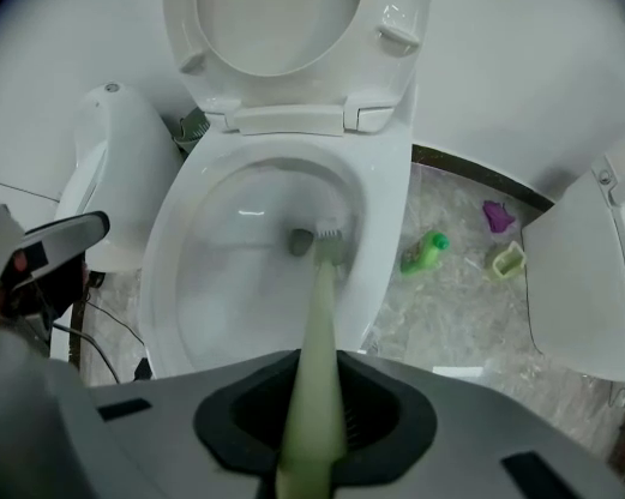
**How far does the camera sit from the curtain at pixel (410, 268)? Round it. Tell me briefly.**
I don't see the curtain anywhere in the frame.

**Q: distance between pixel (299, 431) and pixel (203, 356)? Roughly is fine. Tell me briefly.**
243 mm or so.

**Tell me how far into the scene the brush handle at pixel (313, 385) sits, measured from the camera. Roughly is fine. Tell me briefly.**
Depth: 72 mm.

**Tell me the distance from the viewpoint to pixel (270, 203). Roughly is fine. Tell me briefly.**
Approximately 411 mm.

